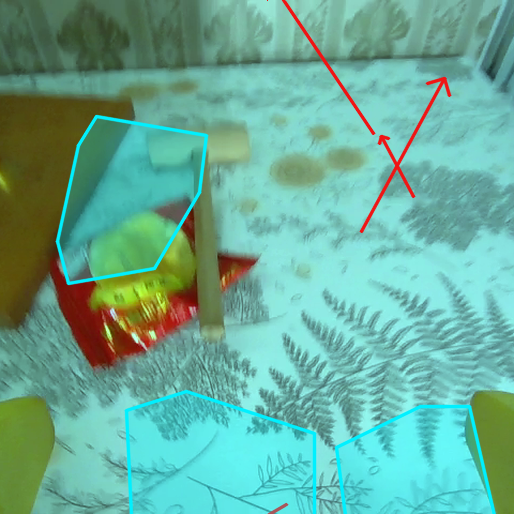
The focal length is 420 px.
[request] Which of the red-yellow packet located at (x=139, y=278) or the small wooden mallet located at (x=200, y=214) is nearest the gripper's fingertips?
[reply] the red-yellow packet
